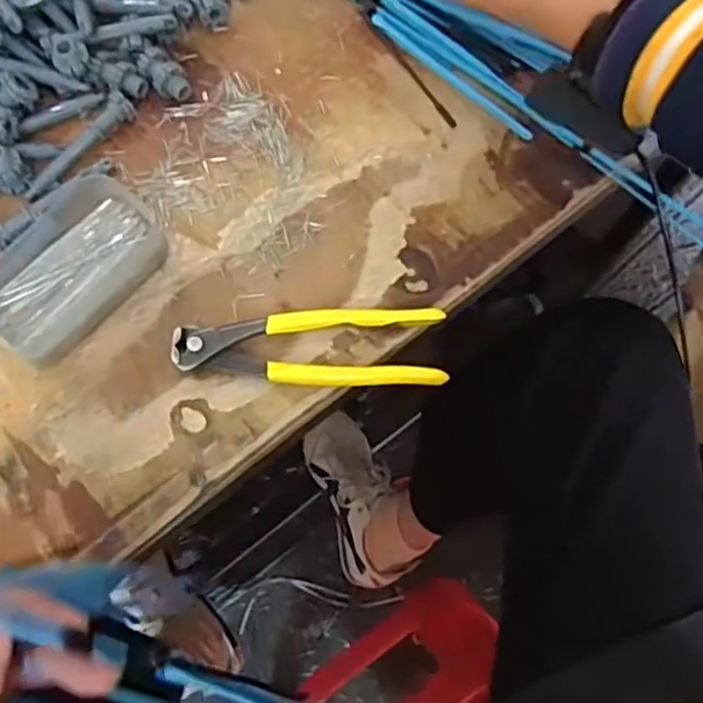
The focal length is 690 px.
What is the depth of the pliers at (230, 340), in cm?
42.3
